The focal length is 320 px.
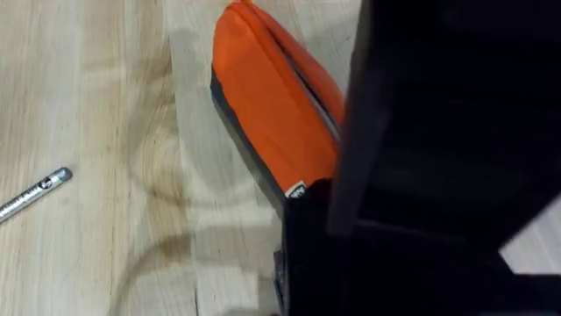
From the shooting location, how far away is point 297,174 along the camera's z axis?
21.0 centimetres

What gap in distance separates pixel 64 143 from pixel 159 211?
0.379 feet

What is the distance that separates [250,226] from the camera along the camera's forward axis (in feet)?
0.87

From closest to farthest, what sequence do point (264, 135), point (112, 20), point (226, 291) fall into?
point (264, 135) < point (226, 291) < point (112, 20)

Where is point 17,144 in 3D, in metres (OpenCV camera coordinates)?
(-0.243, -0.016, 0.297)

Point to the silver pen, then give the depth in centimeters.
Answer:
(36, 195), 27.4 centimeters

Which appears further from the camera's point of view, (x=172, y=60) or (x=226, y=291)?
(x=172, y=60)

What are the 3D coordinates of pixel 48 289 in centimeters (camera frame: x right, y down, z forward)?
(-18.2, 10.2, 25.4)

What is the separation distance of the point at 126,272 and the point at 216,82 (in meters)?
0.17

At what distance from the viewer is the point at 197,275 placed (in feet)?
0.84

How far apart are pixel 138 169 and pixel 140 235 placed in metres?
0.06

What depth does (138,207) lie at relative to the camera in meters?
0.27

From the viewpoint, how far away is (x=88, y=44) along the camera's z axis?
1.093ft

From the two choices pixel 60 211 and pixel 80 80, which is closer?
pixel 60 211

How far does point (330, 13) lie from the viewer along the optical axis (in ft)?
1.11

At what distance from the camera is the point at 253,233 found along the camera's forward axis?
26.5 cm

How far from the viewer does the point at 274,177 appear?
22.1 centimetres

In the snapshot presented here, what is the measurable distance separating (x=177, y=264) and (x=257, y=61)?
170 millimetres
